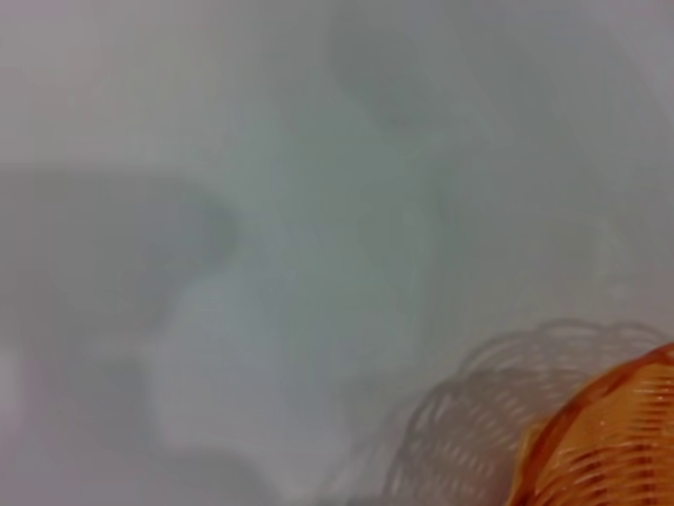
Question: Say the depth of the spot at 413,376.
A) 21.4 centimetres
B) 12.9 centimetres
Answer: A) 21.4 centimetres

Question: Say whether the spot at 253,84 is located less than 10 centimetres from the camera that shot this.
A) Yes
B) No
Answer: B) No

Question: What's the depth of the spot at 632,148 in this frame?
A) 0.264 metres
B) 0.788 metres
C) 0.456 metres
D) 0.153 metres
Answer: A) 0.264 metres

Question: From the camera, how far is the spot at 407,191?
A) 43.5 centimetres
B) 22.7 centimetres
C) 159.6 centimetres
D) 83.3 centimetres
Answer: B) 22.7 centimetres

